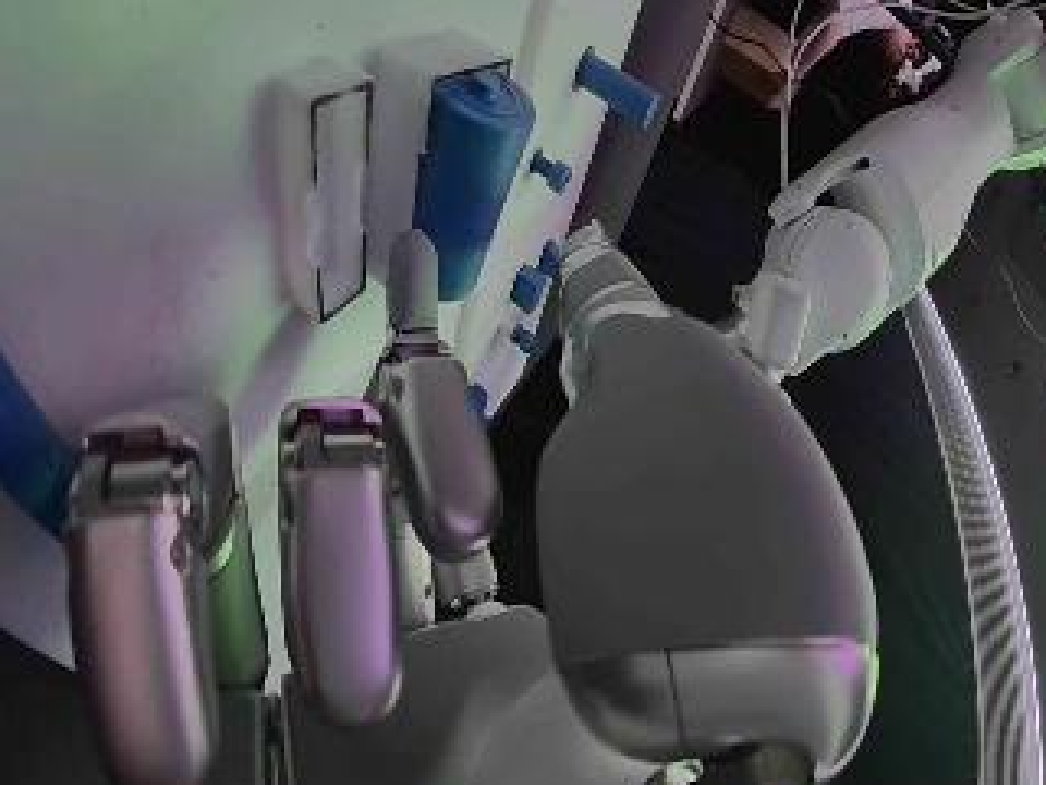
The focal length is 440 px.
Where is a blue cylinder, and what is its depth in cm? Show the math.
Pixel: (472, 161)
Edges: (420, 172), (506, 189)
Size in the image = sqrt((506 - 420)^2 + (189 - 172)^2) = 88 px
Real size ≈ 2.5 cm
Depth = focal length * real size / size in the image = 440 * 2.5 / 88 = 12.5 cm
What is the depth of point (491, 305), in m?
0.272
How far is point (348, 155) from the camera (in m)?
0.098
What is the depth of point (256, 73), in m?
0.078
